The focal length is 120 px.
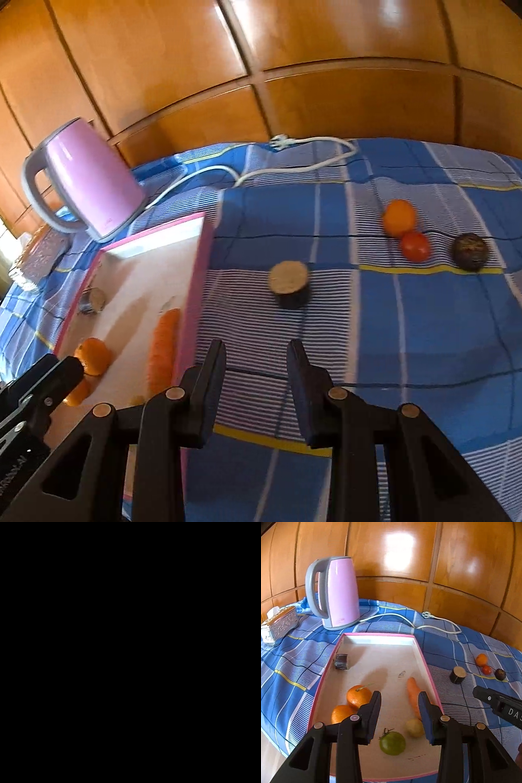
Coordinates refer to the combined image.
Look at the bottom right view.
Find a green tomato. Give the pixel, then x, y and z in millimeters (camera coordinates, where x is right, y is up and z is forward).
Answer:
(392, 743), at (0, -105, 116)

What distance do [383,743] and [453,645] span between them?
334mm

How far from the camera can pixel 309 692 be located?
18.6 centimetres

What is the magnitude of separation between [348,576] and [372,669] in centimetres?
29.0

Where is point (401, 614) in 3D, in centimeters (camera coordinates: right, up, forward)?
(4.0, 16.0, 50.3)

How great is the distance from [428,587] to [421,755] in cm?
55.2

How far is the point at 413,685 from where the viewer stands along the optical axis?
204 millimetres

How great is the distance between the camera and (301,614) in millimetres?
489

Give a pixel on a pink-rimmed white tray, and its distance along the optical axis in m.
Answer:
(385, 657), 0.280 m

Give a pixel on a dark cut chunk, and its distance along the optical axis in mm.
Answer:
(342, 661), 223 mm

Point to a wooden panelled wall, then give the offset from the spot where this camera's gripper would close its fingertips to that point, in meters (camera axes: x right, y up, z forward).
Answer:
[440,562], offset (0.183, 0.420, 0.249)

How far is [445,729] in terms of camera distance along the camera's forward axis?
2.41 inches

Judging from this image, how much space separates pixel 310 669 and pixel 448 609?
1.833 feet

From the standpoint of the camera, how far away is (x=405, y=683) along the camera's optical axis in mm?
226

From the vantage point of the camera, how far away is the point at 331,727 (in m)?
0.066

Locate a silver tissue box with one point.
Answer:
(279, 624)

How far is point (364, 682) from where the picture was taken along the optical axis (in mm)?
220

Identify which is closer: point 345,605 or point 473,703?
point 473,703

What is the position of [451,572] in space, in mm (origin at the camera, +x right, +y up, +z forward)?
(239, 340, 391)

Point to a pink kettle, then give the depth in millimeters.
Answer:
(340,592), 314 millimeters

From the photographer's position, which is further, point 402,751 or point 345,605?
point 345,605

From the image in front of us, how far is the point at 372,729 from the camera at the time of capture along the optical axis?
72mm

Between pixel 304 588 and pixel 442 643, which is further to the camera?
pixel 304 588
